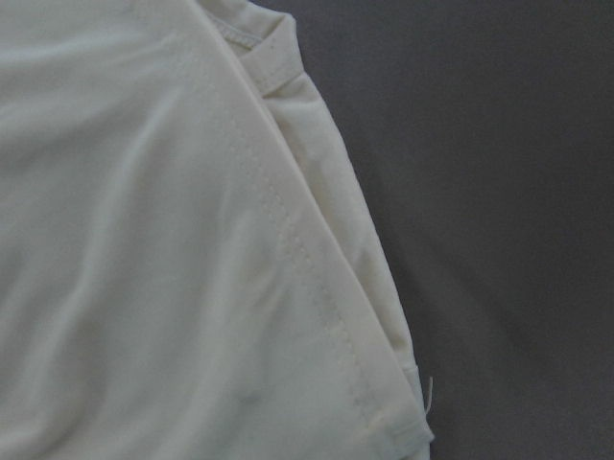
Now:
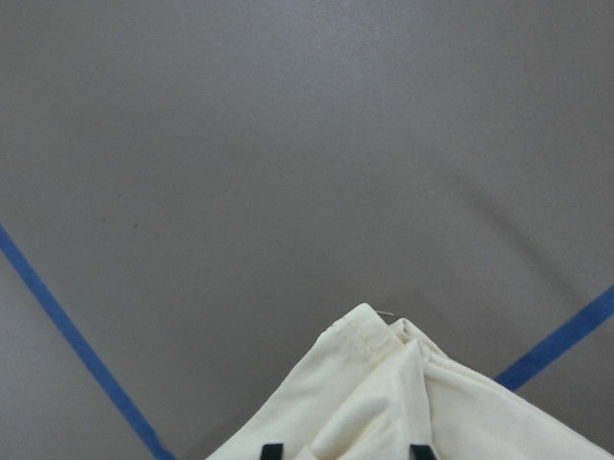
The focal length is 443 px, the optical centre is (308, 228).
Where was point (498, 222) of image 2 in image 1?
out of view
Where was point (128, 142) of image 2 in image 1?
out of view
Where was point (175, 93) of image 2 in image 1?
out of view
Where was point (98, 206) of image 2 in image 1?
out of view
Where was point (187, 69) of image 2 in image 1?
out of view
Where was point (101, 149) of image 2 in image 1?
out of view
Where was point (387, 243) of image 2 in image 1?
out of view
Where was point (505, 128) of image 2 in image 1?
out of view
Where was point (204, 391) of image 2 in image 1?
out of view
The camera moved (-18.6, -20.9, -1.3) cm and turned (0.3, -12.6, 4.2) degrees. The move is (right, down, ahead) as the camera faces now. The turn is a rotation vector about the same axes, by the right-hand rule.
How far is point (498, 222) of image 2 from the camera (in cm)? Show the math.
In image 1: out of view, so can't triangulate
Depth by eye ≈ 20.6 cm
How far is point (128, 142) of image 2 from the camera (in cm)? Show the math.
In image 1: out of view, so can't triangulate
Depth by eye ≈ 25.4 cm
